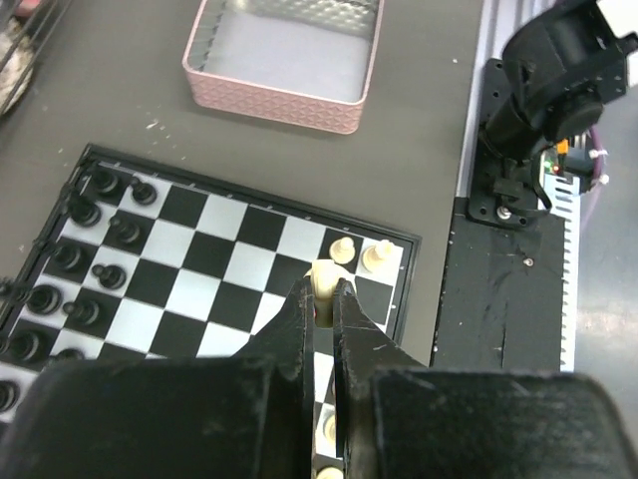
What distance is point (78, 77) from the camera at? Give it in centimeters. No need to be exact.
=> 39 cm
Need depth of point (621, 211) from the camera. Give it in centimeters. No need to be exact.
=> 40 cm
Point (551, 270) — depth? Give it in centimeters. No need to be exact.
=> 37 cm
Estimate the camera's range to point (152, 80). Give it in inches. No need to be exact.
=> 16 in
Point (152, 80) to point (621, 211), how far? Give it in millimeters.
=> 506 mm
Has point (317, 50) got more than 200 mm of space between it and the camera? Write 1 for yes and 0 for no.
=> 1
